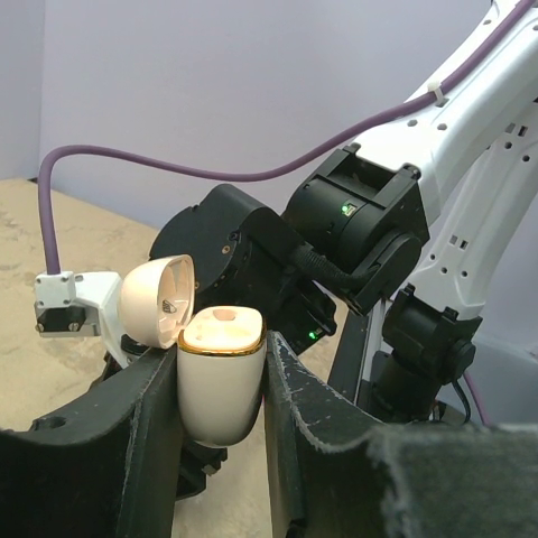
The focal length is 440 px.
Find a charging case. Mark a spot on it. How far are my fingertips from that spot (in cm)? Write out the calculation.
Where the fingertips would meet: pixel (225, 344), depth ≈ 14.8 cm
Charging case: pixel (221, 341), depth ≈ 10.7 cm
Forward = object depth − fingertip depth = 10.7 − 14.8 = -4.1 cm
Right of the fingertips ≈ 0.1 cm
Down from the fingertips ≈ -0.8 cm
Total distance = √(forward² + right² + down²) = √((-4.1)² + 0.1² + (-0.8)²) = 4.2 cm
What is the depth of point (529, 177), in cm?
36.9
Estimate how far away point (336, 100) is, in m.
0.684
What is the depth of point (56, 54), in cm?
82.1
